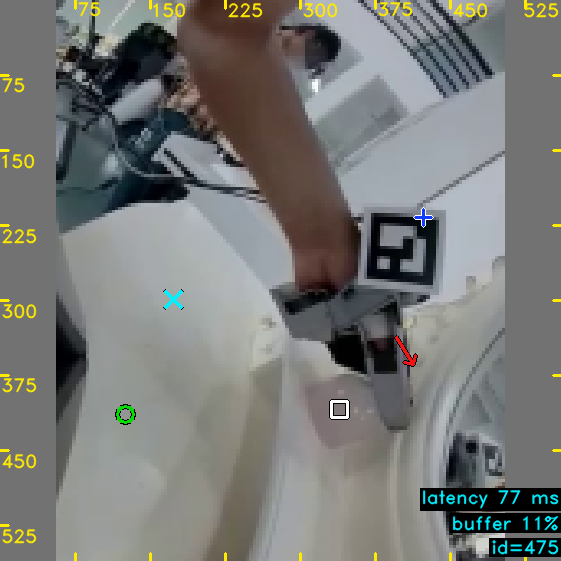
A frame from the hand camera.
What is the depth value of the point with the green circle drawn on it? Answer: From the look of it, the point with the green circle drawn on it is 17.4cm from the camera.
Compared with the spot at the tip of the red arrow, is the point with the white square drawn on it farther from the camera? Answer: No
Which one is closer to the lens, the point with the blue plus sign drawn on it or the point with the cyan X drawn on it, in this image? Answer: Checking the point with the blue plus sign drawn on it against the point with the cyan X drawn on it, the one with less depth is the point with the blue plus sign drawn on it.
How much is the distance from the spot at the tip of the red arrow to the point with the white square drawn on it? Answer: The Euclidean distance from the spot at the tip of the red arrow to the point with the white square drawn on it measures 13.8cm.
